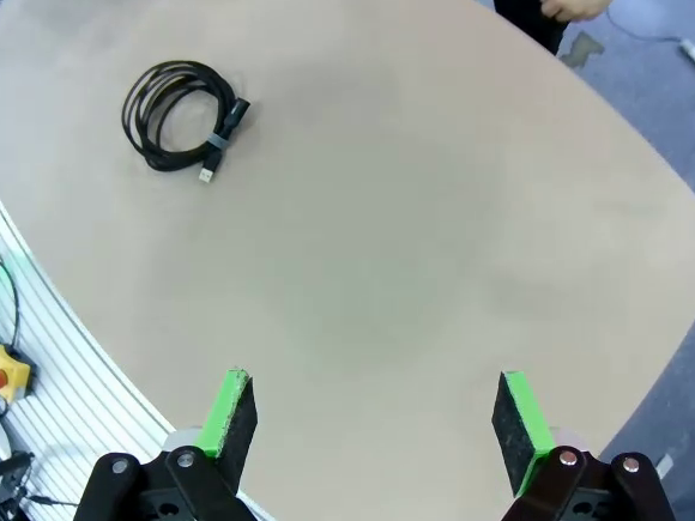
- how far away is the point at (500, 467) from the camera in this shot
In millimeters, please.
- roughly 400 mm
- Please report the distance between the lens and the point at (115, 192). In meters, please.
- roughly 0.461 m
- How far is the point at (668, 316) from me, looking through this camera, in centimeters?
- roughly 39.0 cm
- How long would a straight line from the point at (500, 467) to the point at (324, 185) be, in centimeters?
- roughly 35.0 cm
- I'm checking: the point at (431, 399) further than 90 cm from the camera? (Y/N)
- N
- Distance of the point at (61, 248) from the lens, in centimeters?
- roughly 46.5 cm
